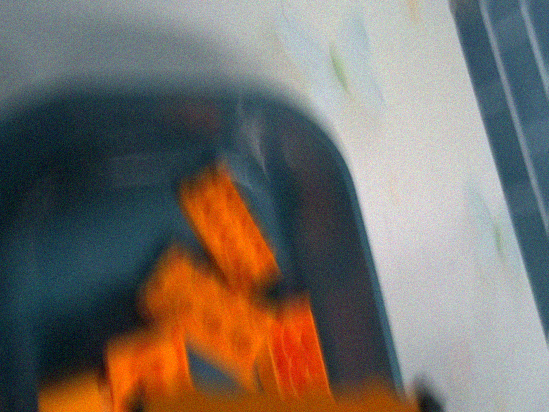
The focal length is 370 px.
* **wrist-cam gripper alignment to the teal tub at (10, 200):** Left 11cm and up 1cm
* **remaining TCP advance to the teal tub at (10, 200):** 7cm
